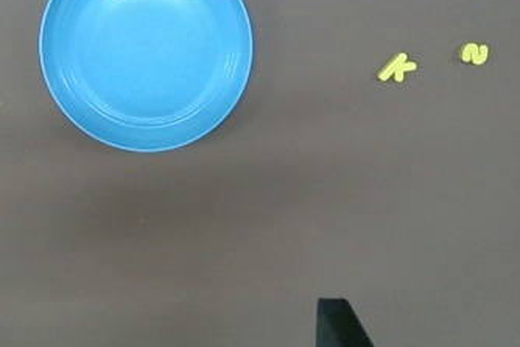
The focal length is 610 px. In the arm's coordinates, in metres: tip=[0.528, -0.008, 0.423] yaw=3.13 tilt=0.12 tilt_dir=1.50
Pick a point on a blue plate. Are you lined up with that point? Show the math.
Blue plate: at (147, 47)
Where the gripper would land: (171, 57)
Offset right in the picture ≈ -0.023 m
Offset up in the picture ≈ 0.010 m
Picture right, in the arm's axes = (cos(yaw), sin(yaw)) = (cos(3.13), sin(3.13)) = (-1.000, 0.012)
Picture up, in the arm's axes = (-sin(yaw), cos(yaw)) = (-0.012, -1.000)
Move = offset right × picture right + offset up × picture up = -0.023 × (-1.000, 0.012) + 0.010 × (-0.012, -1.000) = (0.023, -0.010) m
Goal = tip + move = (0.528, -0.008) + (0.023, -0.010) = (0.551, -0.018) m
Distance to move = √(0.023² + (-0.010)²) = 0.025 m
Lined up (within 0.02 m)? 0.025 ≥ 0.02, so no
